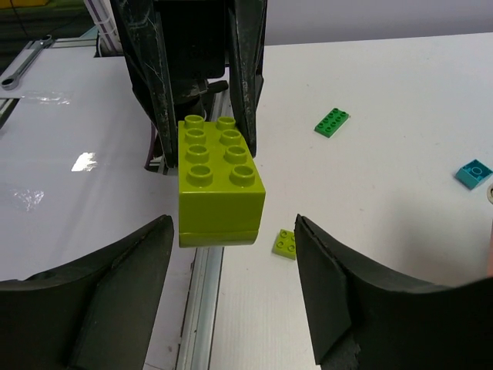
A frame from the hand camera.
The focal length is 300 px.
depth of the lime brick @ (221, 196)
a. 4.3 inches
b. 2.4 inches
a.

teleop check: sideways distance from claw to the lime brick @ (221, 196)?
0.1 inches left

